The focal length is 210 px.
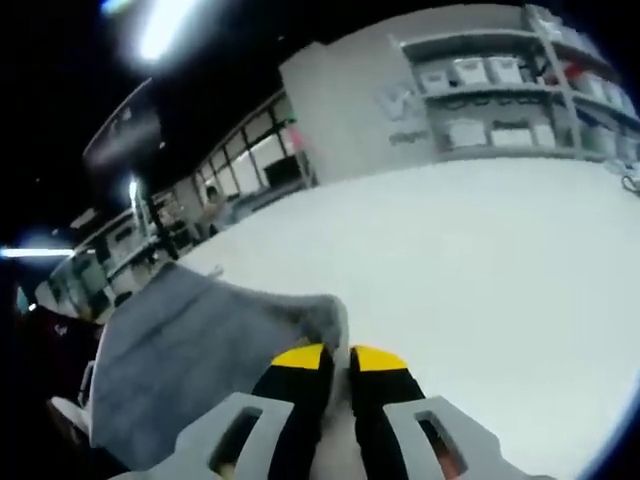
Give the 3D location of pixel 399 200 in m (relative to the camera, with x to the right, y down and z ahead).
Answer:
(0.132, -0.098, 0.403)

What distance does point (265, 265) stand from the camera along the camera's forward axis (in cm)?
31.6

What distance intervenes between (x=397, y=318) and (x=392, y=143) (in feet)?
8.860

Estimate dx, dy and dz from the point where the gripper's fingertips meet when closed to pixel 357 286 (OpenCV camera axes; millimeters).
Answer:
(11, -21, 68)

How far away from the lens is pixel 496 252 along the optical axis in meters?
0.162

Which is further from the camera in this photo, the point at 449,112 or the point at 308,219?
the point at 449,112

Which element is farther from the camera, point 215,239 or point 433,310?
point 215,239

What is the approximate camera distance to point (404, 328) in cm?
13.3

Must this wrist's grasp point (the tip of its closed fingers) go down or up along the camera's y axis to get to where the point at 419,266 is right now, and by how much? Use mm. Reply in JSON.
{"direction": "up", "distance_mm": 39}

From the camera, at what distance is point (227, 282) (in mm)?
301

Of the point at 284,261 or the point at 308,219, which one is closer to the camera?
the point at 284,261

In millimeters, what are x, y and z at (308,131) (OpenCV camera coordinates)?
(-356, -1669, 2659)

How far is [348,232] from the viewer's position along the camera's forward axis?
1.079ft

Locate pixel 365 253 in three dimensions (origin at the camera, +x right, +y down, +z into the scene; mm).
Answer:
(38, 5, 250)

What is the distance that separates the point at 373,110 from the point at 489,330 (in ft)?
9.224

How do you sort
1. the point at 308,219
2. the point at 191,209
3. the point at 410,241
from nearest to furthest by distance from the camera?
the point at 410,241 → the point at 308,219 → the point at 191,209

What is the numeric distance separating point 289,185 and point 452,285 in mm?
2789

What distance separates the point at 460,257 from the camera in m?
0.179

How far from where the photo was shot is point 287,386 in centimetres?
6.6

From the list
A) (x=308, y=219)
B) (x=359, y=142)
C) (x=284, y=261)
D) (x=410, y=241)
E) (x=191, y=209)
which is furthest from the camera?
(x=191, y=209)

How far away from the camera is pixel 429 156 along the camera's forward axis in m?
2.208

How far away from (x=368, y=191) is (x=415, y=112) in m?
2.225

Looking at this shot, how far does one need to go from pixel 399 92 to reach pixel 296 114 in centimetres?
146.1

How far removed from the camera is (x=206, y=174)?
16.227ft

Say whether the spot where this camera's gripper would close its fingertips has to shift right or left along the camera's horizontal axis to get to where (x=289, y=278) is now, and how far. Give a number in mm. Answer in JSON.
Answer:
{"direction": "left", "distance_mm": 65}

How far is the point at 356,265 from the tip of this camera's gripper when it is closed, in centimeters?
11.0

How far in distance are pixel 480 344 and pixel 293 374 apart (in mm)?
108
